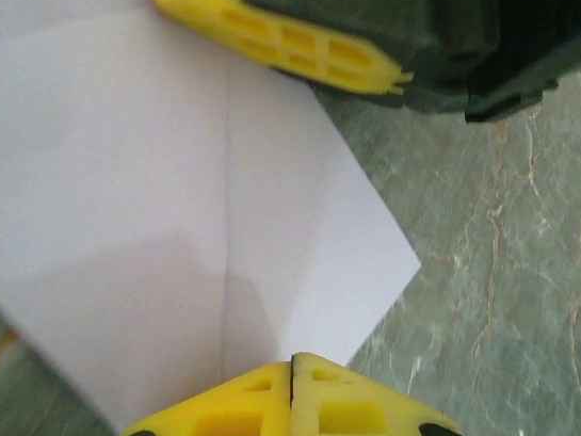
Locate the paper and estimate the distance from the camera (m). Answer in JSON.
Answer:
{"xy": [160, 168], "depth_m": 0.096}

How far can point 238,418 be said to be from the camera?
72mm

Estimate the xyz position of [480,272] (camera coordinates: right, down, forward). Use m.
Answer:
(0.072, 0.021, 0.157)

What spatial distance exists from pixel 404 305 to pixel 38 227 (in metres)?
0.100

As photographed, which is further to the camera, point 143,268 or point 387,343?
point 387,343

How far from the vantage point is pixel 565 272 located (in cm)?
19.6

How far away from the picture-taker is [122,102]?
3.74 inches

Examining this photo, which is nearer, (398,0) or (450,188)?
(398,0)

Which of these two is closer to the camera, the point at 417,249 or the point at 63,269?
the point at 63,269

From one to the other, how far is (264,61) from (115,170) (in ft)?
0.165

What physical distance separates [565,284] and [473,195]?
0.073 meters

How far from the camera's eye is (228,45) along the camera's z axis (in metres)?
0.111

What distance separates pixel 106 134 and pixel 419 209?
10.2cm

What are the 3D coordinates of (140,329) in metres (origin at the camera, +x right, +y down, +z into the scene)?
(-0.030, 0.023, 0.085)

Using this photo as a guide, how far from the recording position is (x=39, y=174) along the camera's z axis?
8.2cm

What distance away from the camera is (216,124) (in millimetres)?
108

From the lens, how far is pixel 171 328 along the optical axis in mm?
88

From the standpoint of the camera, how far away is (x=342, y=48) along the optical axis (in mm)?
86
